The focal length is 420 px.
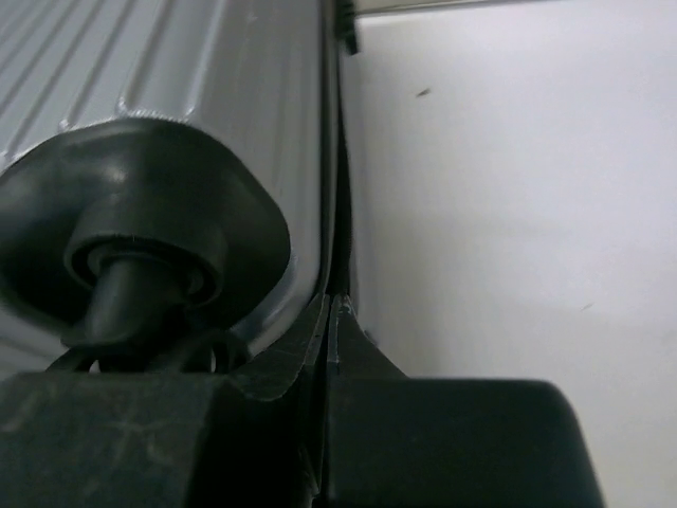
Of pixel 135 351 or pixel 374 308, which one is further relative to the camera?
pixel 374 308

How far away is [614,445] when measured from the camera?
23.4 centimetres

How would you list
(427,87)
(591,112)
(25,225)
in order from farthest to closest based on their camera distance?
1. (427,87)
2. (591,112)
3. (25,225)

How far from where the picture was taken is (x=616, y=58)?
38.2 cm

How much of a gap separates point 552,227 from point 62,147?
1.012 ft

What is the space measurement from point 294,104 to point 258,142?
0.143 feet

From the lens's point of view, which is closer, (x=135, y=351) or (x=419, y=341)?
(x=135, y=351)

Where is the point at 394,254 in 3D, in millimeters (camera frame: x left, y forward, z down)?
(-38, 344, 3)

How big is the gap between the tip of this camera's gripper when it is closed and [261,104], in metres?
0.083

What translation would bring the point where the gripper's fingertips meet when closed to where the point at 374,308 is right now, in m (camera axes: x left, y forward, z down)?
(-0.027, 0.175, 0.026)

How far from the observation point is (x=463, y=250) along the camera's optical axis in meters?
0.327

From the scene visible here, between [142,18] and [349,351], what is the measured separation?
15.2 centimetres

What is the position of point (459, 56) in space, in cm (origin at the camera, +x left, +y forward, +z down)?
(-12.2, 45.0, -21.2)

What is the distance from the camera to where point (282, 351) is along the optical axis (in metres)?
0.091

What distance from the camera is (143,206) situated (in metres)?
0.124

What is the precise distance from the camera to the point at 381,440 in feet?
0.100

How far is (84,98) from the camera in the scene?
0.446ft

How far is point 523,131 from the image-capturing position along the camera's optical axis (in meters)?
0.370

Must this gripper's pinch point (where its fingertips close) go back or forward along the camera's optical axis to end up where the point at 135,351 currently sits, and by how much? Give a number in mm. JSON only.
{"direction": "back", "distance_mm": 36}

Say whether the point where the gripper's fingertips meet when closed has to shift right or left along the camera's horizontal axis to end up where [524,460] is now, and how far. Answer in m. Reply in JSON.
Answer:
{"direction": "right", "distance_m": 0.018}

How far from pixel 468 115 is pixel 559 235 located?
0.510 feet

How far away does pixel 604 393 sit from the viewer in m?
0.248

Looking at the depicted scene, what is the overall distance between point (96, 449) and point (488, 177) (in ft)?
1.190

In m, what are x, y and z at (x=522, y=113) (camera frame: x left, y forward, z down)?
(-0.161, 0.381, -0.127)

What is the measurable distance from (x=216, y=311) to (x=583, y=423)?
224 millimetres

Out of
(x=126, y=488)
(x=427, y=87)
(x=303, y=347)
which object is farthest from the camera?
(x=427, y=87)

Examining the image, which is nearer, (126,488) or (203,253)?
(126,488)
